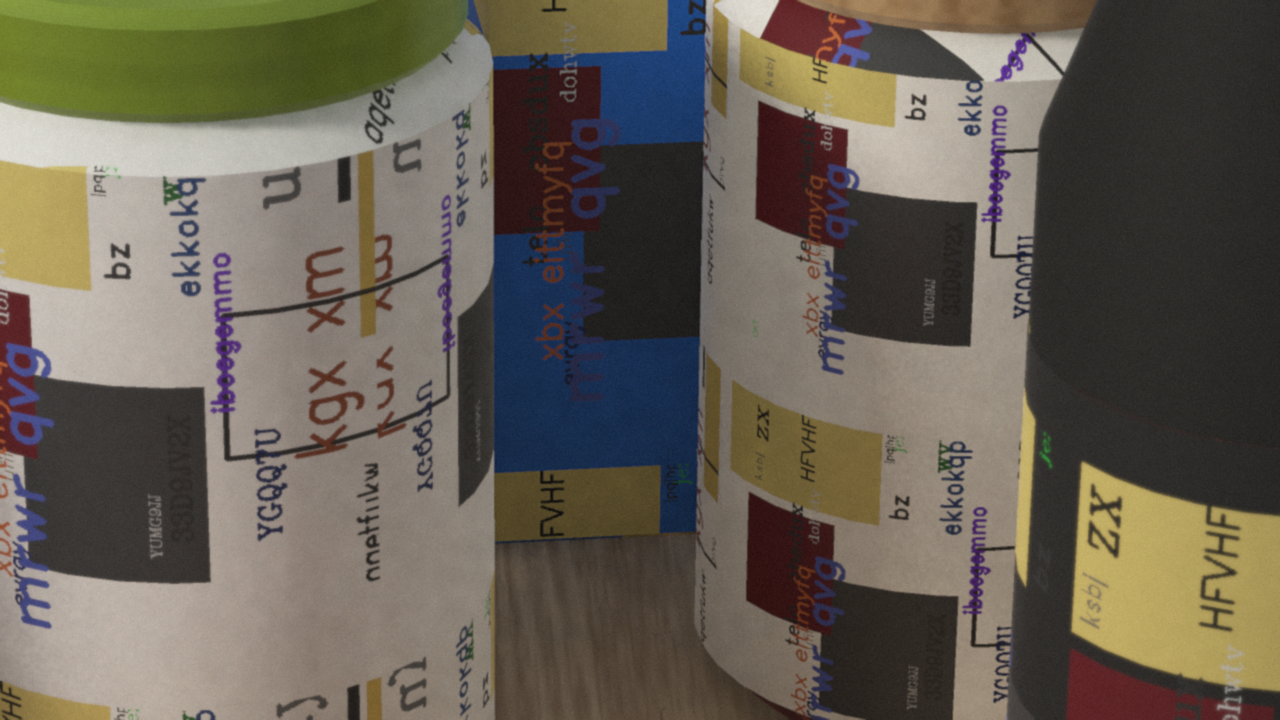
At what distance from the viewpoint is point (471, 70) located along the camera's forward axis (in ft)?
1.838

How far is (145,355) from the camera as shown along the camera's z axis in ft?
1.773

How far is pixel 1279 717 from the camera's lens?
18.60 inches

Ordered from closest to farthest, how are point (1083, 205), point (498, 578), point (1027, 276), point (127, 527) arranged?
point (1083, 205) → point (127, 527) → point (1027, 276) → point (498, 578)

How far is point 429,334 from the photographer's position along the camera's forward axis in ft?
1.830

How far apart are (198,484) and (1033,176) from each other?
0.405ft

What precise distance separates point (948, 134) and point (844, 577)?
0.071 metres

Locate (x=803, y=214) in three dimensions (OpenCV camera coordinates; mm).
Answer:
(23, -20, 597)

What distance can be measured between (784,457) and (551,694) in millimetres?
59

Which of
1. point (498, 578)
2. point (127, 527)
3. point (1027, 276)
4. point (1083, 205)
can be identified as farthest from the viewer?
point (498, 578)

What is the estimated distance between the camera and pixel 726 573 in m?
0.633

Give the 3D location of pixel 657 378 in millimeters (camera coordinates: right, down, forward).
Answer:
(3, 3, 681)

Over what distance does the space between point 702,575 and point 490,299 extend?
0.083 m

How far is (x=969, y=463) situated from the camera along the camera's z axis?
1.979 ft

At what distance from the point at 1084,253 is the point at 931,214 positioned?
0.403 ft

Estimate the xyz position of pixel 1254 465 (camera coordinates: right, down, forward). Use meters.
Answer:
(0.066, 0.011, 0.461)

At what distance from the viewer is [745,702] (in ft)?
2.112

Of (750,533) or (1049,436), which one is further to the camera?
(750,533)

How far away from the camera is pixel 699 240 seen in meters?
0.672

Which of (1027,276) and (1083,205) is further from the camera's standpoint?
(1027,276)

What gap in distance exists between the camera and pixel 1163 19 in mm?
457

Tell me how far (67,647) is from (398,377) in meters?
0.056

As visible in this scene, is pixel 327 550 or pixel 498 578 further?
pixel 498 578
